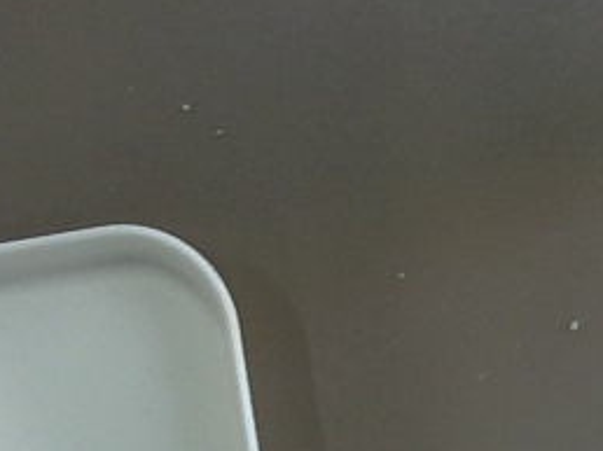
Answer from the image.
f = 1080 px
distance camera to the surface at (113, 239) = 326 millimeters
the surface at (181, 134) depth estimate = 333 millimeters
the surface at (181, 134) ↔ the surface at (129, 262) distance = 42 millimeters
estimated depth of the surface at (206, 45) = 334 millimeters
